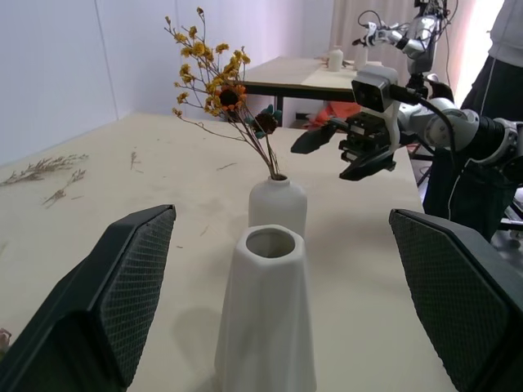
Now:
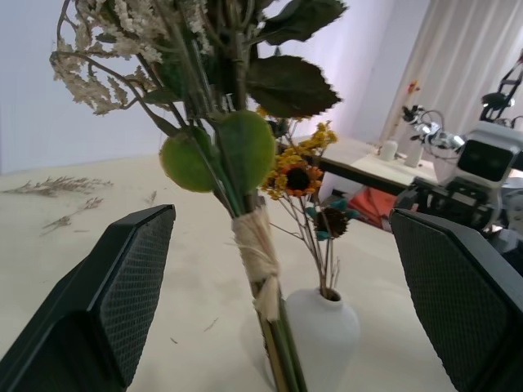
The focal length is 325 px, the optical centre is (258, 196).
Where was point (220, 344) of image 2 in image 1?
[214, 241]
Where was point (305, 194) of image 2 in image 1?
[237, 107]
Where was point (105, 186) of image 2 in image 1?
[82, 159]
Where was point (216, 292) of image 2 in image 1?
[202, 211]
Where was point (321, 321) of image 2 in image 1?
[276, 195]
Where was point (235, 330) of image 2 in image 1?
[223, 230]
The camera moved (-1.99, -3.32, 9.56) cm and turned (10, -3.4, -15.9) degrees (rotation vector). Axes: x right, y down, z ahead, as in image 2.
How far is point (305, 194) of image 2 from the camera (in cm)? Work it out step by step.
Same point in image 1: (237, 107)
Lens distortion: small
Without the rotation = (237, 107) rotated by (-10, 3.4, 15.9) degrees = (273, 165)
Disparity in x = 273 − 305 = -32 px
Pixels from centre = 273 − 258 = 15 px
Depth = (focal length × move right − pixels from centre × move ahead) / disparity = (325 × (-1.99) − 15 × 9.56) / (-32) = (-646.75 − 143.4) / (-32) = -790.15 / (-32) = 24.7 cm
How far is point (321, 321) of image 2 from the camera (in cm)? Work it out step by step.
Same point in image 1: (276, 195)
Lens distortion: small
Without the rotation = (276, 195) rotated by (-10, 3.4, 15.9) degrees = (287, 260)
Disparity in y = 260 − 321 = -61 px
Pixels from centre = 260 − 196 = 64 px
Depth = (focal length × move down − pixels from centre × move ahead) / disparity = (325 × (-3.32) − 64 × 9.56) / (-61) = (-1079 − 611.84) / (-61) = -1690.84 / (-61) = 27.7 cm
